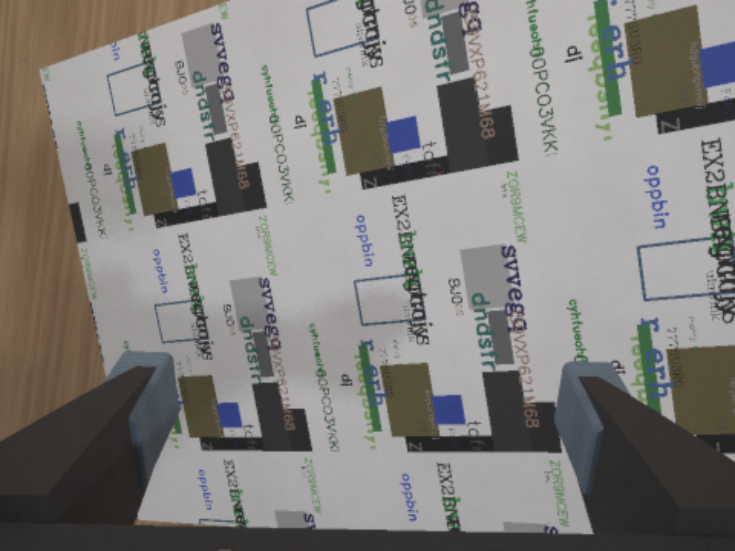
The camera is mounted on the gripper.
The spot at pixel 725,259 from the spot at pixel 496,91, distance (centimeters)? Roughly 8.5 centimeters in a straight line.
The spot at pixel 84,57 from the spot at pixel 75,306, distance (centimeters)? Roughly 11.1 centimeters in a straight line.
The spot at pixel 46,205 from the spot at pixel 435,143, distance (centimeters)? Roughly 19.0 centimeters in a straight line.
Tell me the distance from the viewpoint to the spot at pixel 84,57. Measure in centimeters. The depth is 28.2 centimeters.
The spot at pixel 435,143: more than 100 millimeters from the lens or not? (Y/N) Y
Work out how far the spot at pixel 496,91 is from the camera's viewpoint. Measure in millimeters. Depth: 211 millimeters.
